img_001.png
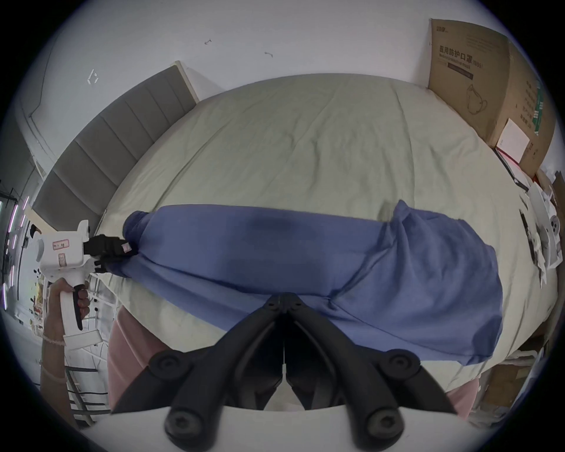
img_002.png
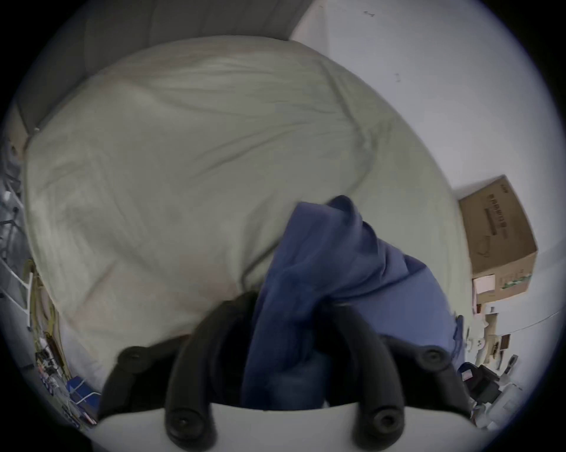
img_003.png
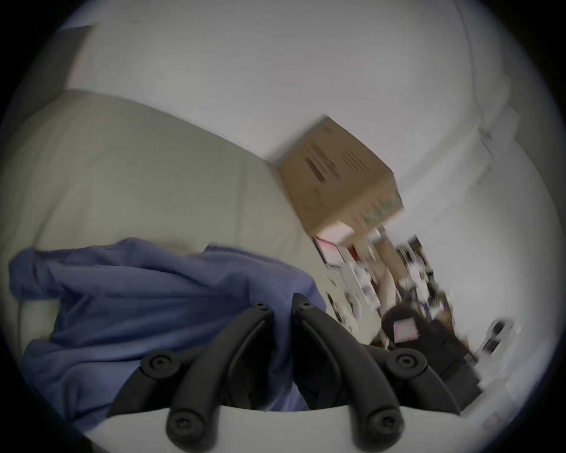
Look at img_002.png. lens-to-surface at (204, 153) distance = 0.10 meters
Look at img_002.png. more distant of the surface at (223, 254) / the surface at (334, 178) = The surface at (334, 178)
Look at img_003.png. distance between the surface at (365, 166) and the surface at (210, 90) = 0.83 meters
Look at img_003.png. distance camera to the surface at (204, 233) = 0.39 meters
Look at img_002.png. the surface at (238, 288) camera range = 0.09 meters
